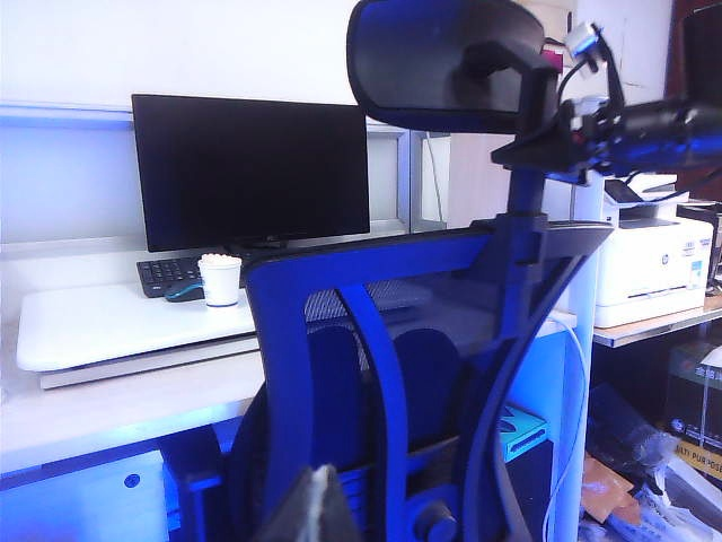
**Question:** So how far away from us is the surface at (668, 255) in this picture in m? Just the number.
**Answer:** 1.29

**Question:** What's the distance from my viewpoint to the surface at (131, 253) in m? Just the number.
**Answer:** 1.21

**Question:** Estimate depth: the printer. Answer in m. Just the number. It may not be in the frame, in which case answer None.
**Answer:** 1.27

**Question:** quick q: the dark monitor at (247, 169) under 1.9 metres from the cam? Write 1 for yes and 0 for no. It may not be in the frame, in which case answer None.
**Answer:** 1

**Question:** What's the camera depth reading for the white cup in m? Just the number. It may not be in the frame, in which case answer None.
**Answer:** 0.93

